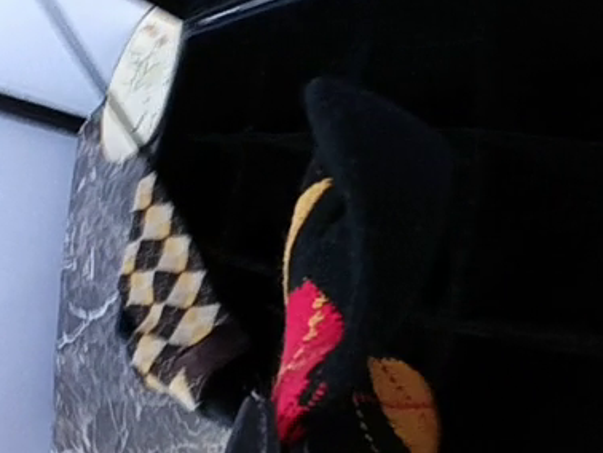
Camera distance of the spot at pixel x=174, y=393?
About 300 mm from the camera.

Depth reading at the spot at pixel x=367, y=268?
It's 85 mm away.

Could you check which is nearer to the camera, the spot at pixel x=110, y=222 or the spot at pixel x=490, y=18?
Going with the spot at pixel x=490, y=18.

